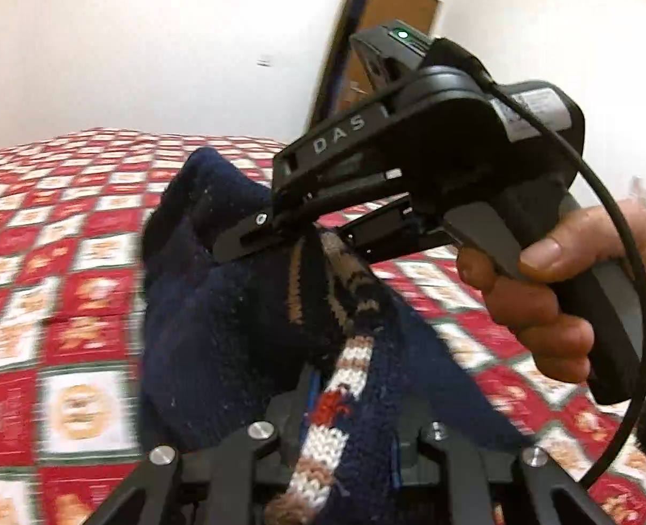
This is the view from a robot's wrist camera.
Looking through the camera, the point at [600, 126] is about 1214 millimetres away.
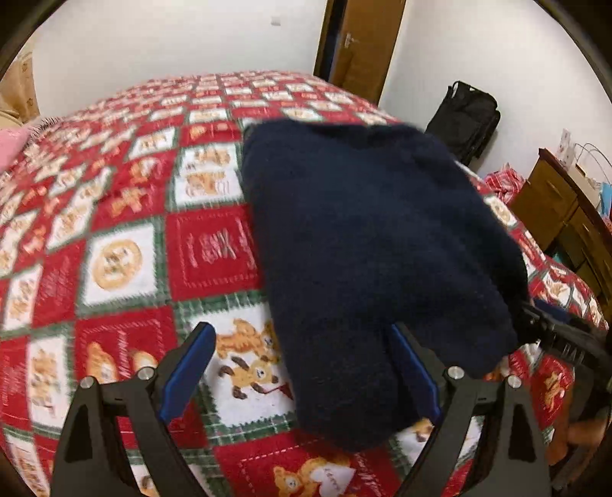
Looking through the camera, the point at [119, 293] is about 139 millimetres away.
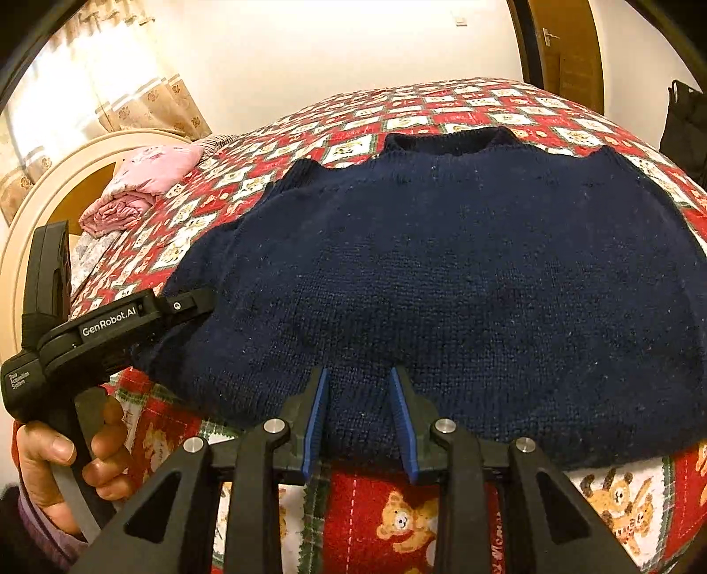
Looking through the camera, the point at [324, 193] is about 203 millimetres away.
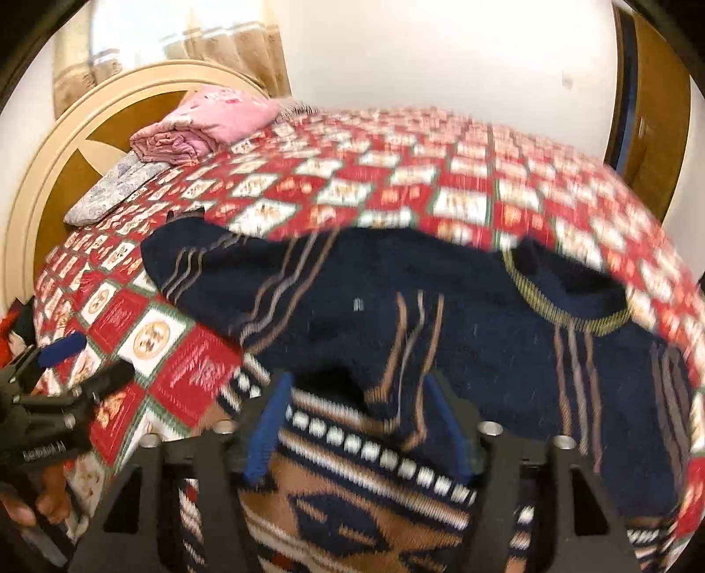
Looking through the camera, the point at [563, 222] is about 314 millimetres away.
